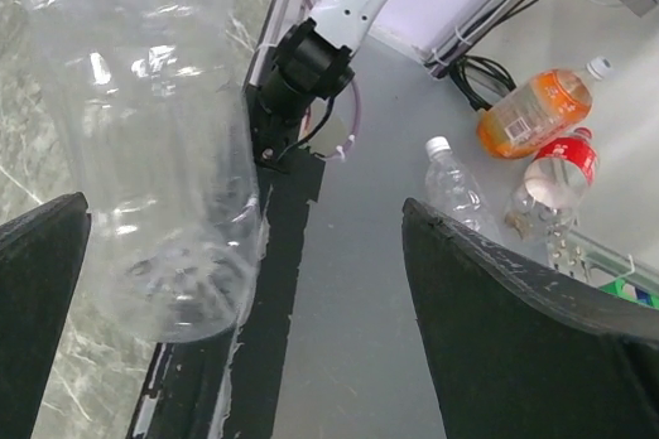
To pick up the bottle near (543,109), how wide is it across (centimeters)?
8.7 cm.

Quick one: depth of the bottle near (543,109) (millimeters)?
781 mm.

